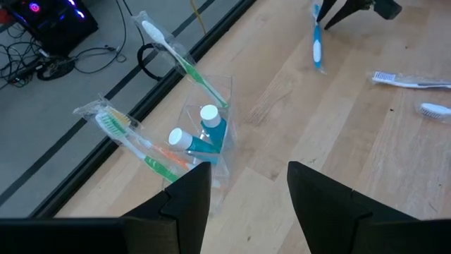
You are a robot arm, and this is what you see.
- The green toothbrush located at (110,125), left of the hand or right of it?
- Left.
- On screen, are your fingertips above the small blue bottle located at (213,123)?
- No.
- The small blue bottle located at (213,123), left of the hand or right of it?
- Left.
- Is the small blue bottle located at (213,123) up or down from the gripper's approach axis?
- Down.
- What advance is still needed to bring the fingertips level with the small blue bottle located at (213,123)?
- 17.3 centimeters.
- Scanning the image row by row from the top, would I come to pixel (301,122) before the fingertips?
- Yes.
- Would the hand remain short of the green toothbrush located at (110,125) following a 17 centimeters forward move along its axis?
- No.
